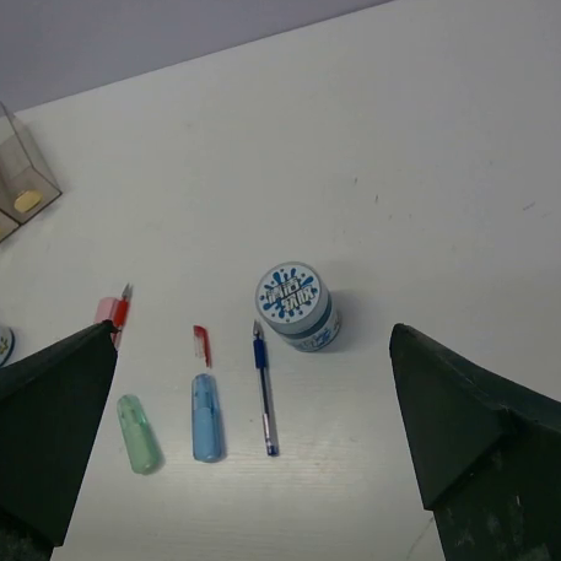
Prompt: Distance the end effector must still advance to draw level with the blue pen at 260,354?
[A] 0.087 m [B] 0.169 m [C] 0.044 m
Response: B

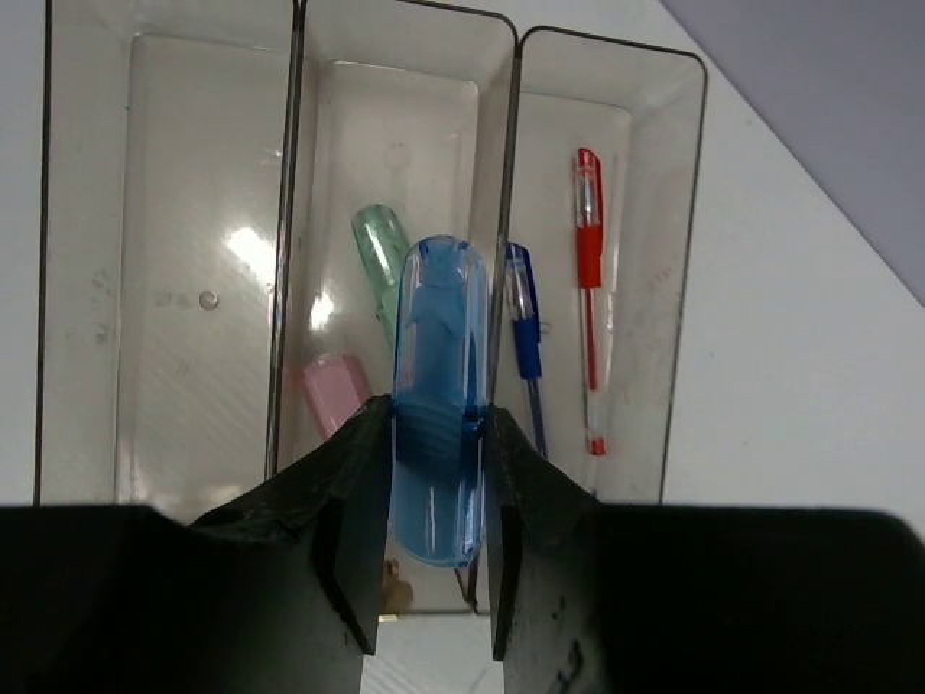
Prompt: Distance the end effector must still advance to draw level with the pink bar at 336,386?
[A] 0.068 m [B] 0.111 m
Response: A

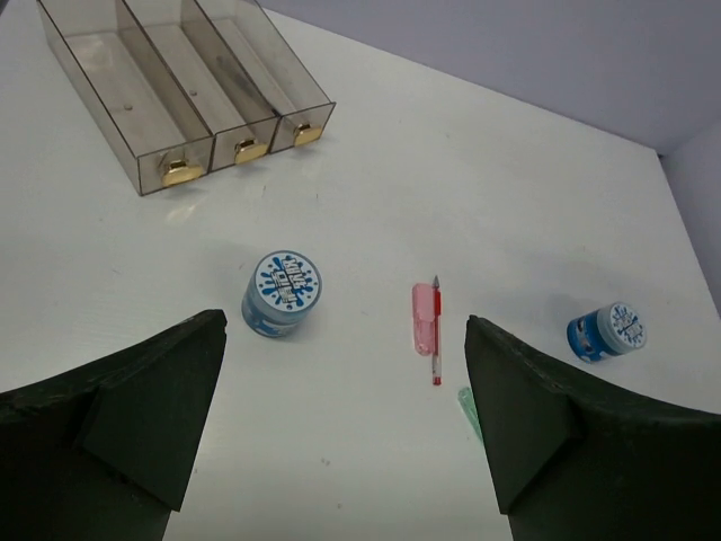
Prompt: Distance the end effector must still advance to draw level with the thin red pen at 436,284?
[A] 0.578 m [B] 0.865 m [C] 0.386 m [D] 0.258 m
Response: D

